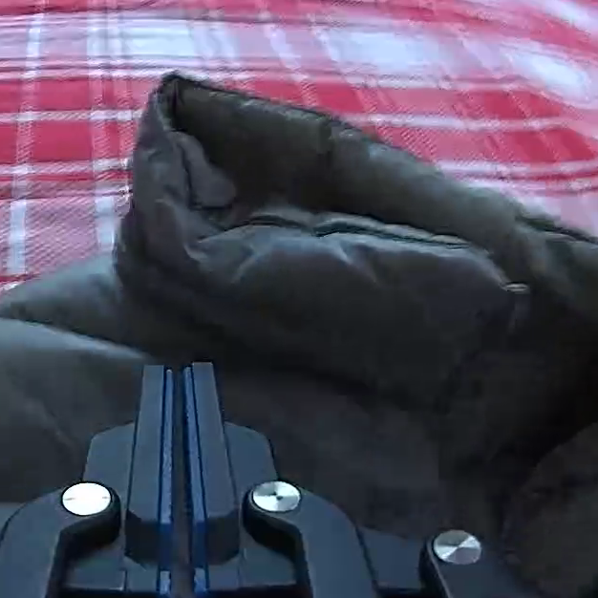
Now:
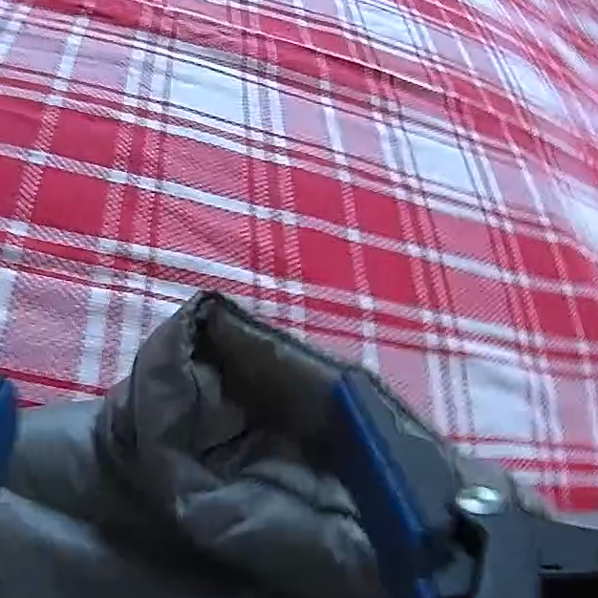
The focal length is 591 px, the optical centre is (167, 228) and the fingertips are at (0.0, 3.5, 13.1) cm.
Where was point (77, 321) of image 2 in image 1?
[89, 226]
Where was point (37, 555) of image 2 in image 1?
[80, 370]
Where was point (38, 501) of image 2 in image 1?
[73, 330]
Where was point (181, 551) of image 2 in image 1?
[216, 348]
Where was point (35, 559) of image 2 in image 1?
[79, 374]
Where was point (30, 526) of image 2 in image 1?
[70, 357]
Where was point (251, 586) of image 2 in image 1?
[293, 371]
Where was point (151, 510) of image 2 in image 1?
[177, 303]
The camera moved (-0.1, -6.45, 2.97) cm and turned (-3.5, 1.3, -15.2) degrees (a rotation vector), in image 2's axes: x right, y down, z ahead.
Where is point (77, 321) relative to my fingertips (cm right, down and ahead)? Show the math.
In image 1: (89, 226)
Lens distortion: small
Corrected for the turn = (89, 226) rotated by (3.5, -1.3, 15.2) degrees = (83, 168)
Parallax in y = 168 - 321 = -153 px
Pixels from centre = 168 - 228 = -60 px
Depth = (focal length · move down - pixels from centre · move ahead) / parallax = (591 · (-6.45) - (-60) · 2.97) / (-153) = (-3811.95 - (-178.2)) / (-153) = -3633.75 / (-153) = 23.8 cm
Right of the camera = (x - centre x) · depth / focal length = (77 - 167) · 23.8 / 591 = -3.6 cm
Down from the camera = (y - centre y) · depth / focal length = (321 - 228) · 23.8 / 591 = 3.7 cm
Offset = (right, down, depth) - fingertips = (-3.6, 3.7, 23.8) - (0.0, 3.5, 13.1) = (-3.6, 0.2, 10.7) cm
Between the fingers? no
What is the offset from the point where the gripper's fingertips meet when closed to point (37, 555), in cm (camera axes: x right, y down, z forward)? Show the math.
In image 1: (80, 370)
Lens distortion: too large to triangulate
Depth by eye ≈ 14.1 cm
Right of the camera ≈ -3.6 cm
Down from the camera ≈ 8.9 cm
Offset = (right, down, depth) - fingertips = (-3.6, 8.9, 14.1) - (0.0, 3.5, 13.1) = (-3.6, 5.4, 1.0) cm
Between the fingers? no
